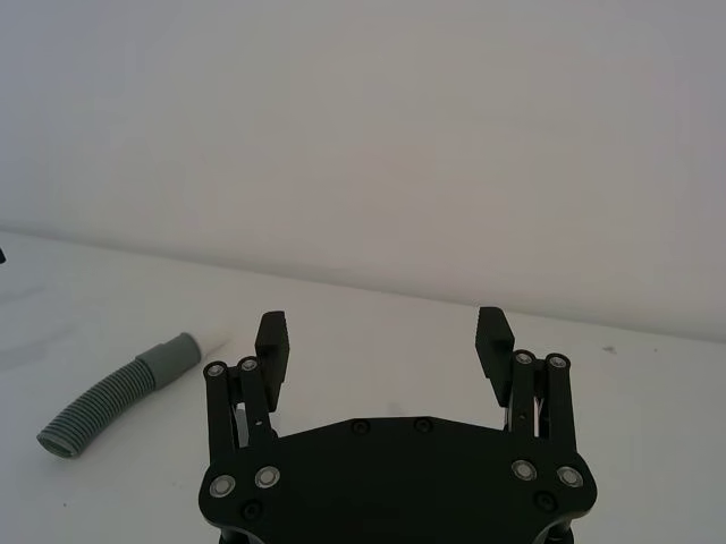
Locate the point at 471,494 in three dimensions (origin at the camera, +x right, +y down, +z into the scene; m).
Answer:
(0.025, 0.050, 0.099)

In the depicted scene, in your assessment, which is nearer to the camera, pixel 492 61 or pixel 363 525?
pixel 363 525

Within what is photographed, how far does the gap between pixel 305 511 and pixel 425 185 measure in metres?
0.355

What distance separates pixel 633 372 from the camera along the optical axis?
1.251 ft

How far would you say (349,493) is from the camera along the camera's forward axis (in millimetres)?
100

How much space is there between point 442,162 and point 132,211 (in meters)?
0.374

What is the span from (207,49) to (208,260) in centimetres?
24.1

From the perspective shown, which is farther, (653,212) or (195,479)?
(653,212)

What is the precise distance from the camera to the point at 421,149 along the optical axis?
1.303 feet

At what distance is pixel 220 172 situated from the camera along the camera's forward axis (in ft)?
1.544

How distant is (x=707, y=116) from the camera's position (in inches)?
13.37

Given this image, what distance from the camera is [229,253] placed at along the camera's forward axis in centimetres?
52.7

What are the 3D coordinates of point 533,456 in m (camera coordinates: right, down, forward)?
(0.042, 0.045, 0.108)

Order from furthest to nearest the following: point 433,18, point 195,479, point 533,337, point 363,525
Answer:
point 533,337 > point 433,18 > point 195,479 > point 363,525

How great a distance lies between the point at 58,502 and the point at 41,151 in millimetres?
419

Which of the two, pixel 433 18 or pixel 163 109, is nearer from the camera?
pixel 433 18

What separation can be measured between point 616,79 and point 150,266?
0.486m

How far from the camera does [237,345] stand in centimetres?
38.7

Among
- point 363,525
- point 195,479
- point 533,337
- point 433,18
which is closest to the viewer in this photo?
point 363,525

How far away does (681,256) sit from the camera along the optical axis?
1.330 feet

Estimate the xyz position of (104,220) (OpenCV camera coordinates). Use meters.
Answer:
(-0.318, -0.065, 0.553)

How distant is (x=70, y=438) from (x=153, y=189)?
0.988 feet

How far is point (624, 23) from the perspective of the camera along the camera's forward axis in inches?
12.67
